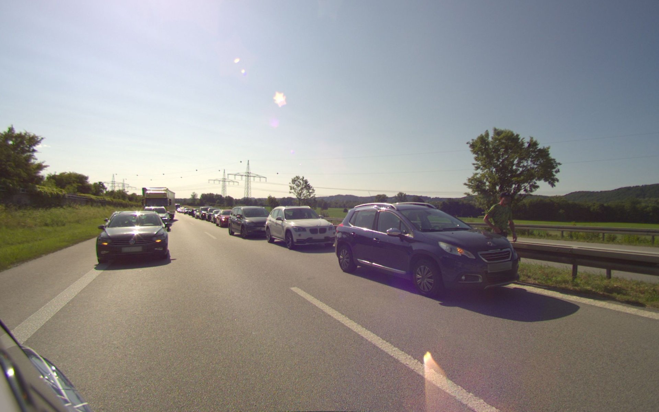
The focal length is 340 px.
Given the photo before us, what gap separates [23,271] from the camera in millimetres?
8675

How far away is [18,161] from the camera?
25.6m

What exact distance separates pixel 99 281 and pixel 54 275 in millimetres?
1806

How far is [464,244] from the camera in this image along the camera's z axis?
5252mm

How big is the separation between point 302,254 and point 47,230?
66.0 feet

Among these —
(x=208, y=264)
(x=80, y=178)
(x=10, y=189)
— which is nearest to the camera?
(x=208, y=264)

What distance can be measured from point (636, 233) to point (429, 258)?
640 inches

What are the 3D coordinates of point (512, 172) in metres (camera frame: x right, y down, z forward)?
(14.95, -2.52, 27.25)

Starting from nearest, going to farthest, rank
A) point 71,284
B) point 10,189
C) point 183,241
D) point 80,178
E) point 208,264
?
point 71,284 < point 208,264 < point 183,241 < point 10,189 < point 80,178

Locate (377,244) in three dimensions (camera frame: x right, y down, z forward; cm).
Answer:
(103, 77, 673)

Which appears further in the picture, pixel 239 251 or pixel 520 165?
pixel 520 165

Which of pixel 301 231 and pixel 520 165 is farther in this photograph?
pixel 520 165

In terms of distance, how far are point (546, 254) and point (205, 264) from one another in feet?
26.8

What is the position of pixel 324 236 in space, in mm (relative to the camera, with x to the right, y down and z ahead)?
(-3, 1081, 12090)

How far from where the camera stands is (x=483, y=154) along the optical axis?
1100 inches

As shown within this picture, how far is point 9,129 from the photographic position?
81.9 feet

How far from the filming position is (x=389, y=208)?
6.66 metres

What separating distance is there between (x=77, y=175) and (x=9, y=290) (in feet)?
163

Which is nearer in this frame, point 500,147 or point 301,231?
point 301,231

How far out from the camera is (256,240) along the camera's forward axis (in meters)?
16.7

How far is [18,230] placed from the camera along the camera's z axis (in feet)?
61.1

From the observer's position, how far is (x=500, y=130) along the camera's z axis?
2850 centimetres

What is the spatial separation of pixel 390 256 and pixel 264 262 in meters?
4.32
